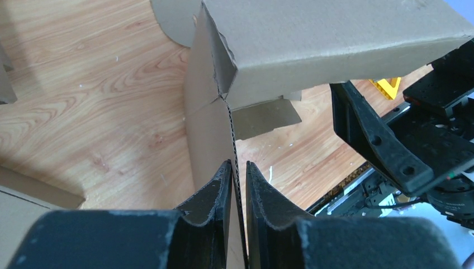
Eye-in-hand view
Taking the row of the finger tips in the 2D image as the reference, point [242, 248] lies below it.
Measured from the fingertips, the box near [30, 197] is 28.7 centimeters away.
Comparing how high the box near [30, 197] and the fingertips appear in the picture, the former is lower.
